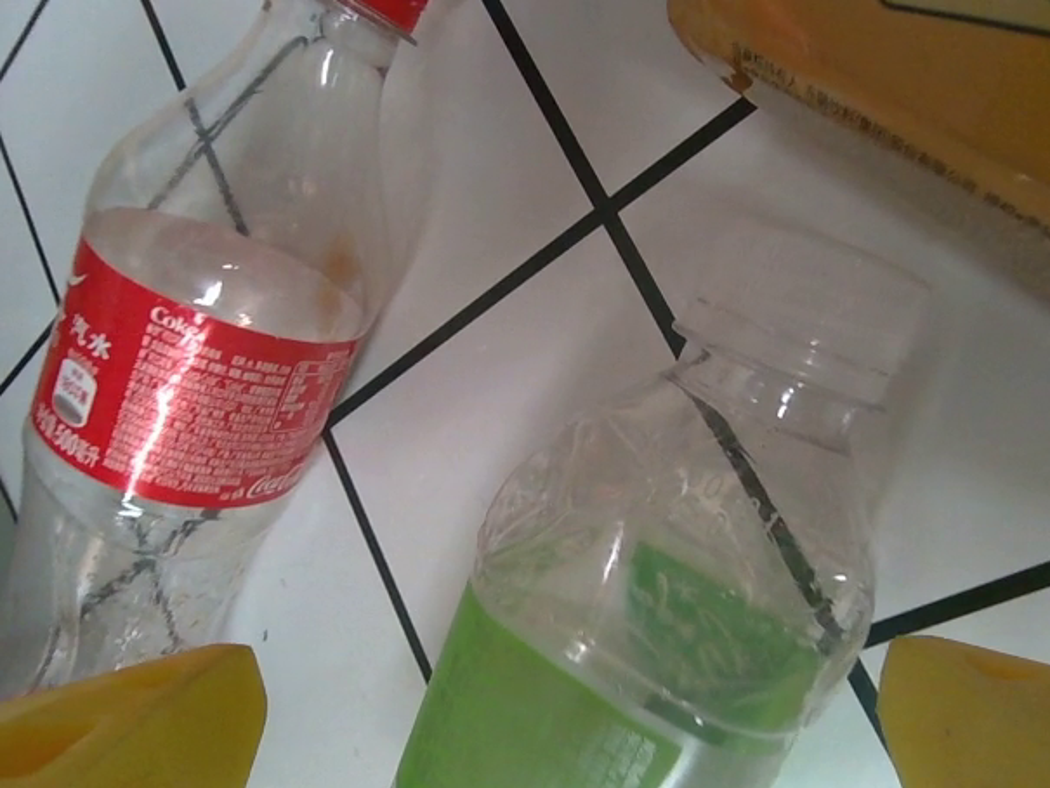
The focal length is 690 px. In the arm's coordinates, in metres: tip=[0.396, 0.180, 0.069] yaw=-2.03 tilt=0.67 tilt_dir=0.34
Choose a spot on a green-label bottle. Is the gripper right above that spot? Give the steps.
Green-label bottle: at (643, 696)
Where the gripper would land: (570, 676)
Gap right in the picture ≈ 0.012 m
Gap up in the picture ≈ -0.001 m
Picture right, in the arm's axes = (cos(yaw), sin(yaw)) = (cos(-2.03), sin(-2.03)) = (-0.443, -0.896)
Picture up, in the arm's axes = (-sin(yaw), cos(yaw)) = (0.896, -0.443)
Move = gap right × picture right + gap up × picture up = 0.012 × (-0.443, -0.896) + (-0.001) × (0.896, -0.443) = (-0.006, -0.010) m
Target = tip + move = (0.396, 0.180) + (-0.006, -0.010) = (0.390, 0.170) m
Distance to move = √((-0.006)² + (-0.010)²) = 0.012 m
Lined up (within 0.02 m)? 0.012 < 0.02, so yes
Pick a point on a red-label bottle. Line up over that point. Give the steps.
Red-label bottle: at (193, 384)
Where the gripper would land: (570, 676)
Gap right in the picture ≈ -0.086 m
Gap up in the picture ≈ 0.043 m
Picture right, in the arm's axes = (cos(yaw), sin(yaw)) = (cos(-2.03), sin(-2.03)) = (-0.443, -0.896)
Picture up, in the arm's axes = (-sin(yaw), cos(yaw)) = (0.896, -0.443)
Move = gap right × picture right + gap up × picture up = -0.086 × (-0.443, -0.896) + 0.043 × (0.896, -0.443) = (0.077, 0.058) m
Target = tip + move = (0.396, 0.180) + (0.077, 0.058) = (0.473, 0.238) m
Distance to move = √(0.077² + 0.058²) = 0.096 m
Already lined up (within 0.02 m)? 0.096 ≥ 0.02, so no
